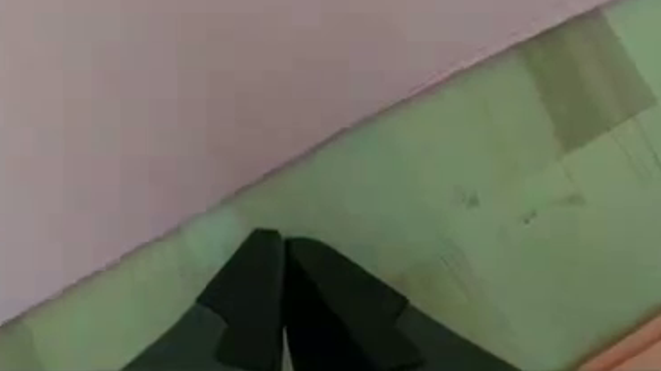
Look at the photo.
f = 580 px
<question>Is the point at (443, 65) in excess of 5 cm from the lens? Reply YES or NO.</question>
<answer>YES</answer>
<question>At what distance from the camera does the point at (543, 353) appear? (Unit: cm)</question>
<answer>Its depth is about 10.4 cm.</answer>
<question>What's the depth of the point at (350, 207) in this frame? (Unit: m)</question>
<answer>The point at (350, 207) sits about 0.101 m away.</answer>
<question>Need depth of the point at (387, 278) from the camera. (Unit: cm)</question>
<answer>Around 10.2 cm.</answer>
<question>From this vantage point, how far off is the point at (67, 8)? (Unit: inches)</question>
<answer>It's roughly 3.8 in from the lens.</answer>
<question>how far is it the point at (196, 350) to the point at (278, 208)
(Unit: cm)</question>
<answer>It comes to 4.1 cm.</answer>
